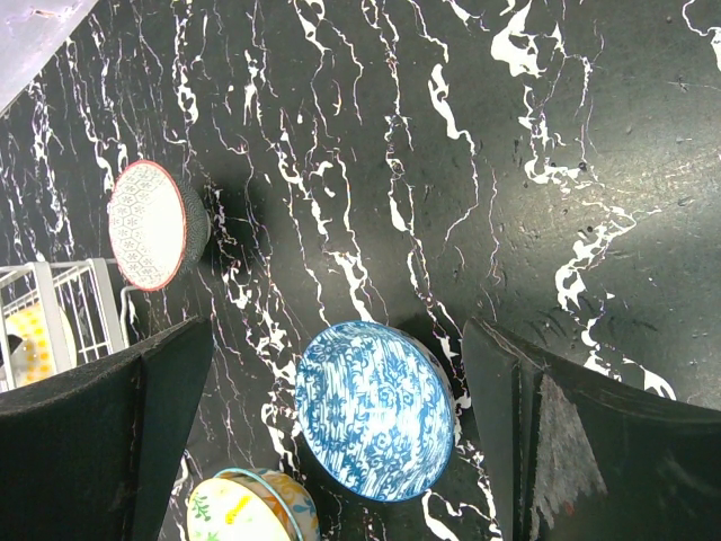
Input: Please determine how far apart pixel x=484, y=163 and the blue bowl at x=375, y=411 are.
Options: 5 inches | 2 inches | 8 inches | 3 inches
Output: 8 inches
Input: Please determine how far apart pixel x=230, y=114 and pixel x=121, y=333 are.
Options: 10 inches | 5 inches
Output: 10 inches
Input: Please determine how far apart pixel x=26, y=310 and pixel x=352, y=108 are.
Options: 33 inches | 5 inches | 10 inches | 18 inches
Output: 18 inches
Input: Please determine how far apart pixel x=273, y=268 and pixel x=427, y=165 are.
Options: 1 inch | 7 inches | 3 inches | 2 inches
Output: 7 inches
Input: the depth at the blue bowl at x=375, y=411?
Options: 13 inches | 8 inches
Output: 13 inches
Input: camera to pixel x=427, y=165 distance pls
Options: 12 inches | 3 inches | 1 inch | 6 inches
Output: 12 inches
